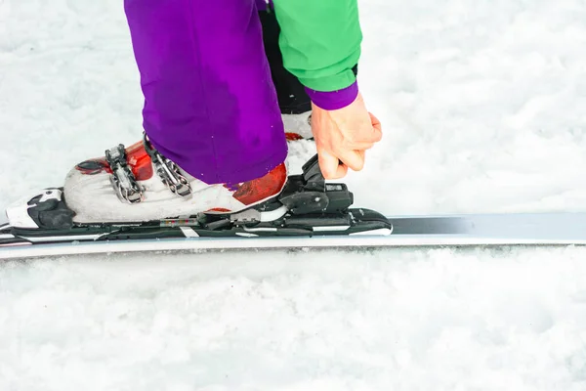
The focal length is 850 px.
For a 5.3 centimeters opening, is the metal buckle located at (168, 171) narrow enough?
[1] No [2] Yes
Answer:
[2] Yes
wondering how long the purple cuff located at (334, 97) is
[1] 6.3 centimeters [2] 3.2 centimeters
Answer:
[1] 6.3 centimeters
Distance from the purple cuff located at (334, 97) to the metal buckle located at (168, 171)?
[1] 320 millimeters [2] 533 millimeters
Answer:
[1] 320 millimeters
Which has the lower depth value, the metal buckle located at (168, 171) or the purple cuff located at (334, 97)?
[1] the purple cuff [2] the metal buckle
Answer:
[1] the purple cuff
